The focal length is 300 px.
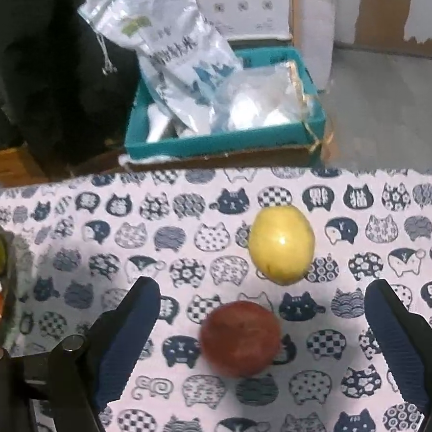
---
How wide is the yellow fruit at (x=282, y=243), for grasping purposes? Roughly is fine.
7 cm
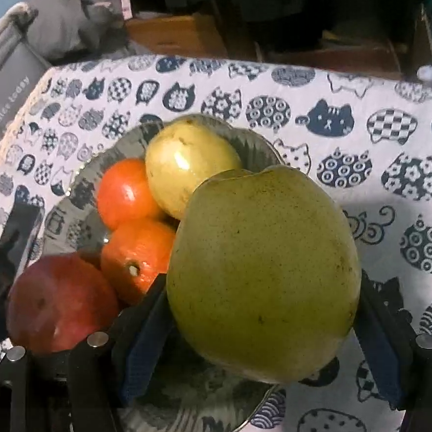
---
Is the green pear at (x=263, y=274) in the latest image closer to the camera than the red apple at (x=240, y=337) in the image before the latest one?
yes
